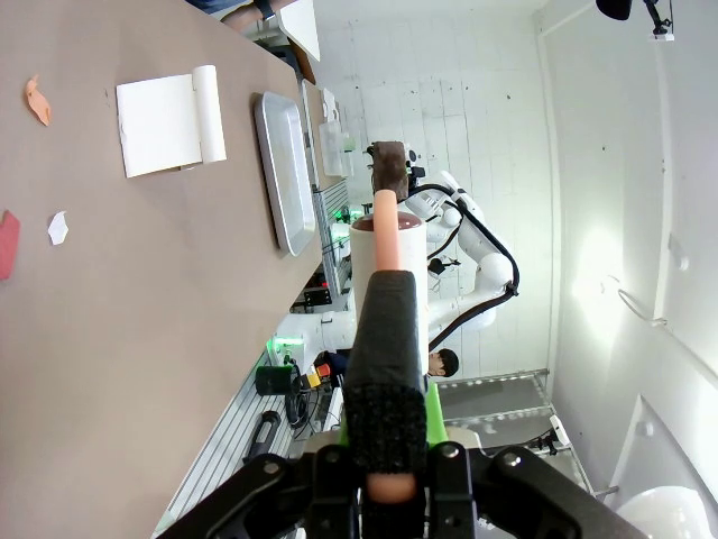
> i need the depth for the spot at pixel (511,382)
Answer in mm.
Looks like 4170 mm.
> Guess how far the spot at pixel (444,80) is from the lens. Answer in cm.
Looks like 342.6 cm.
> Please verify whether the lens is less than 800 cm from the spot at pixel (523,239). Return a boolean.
True
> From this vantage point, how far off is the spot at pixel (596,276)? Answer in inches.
Estimated at 114.5 in.
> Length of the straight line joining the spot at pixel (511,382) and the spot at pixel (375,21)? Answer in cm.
The distance is about 395.8 cm.
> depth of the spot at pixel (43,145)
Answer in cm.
About 25.2 cm from the camera.
